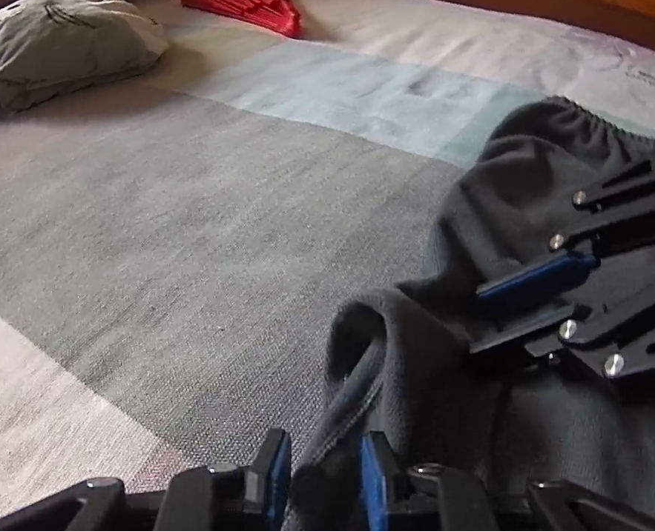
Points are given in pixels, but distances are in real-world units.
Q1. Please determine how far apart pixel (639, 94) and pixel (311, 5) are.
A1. 419 mm

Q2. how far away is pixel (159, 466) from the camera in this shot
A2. 181 mm

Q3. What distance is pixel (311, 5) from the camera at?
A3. 669 mm

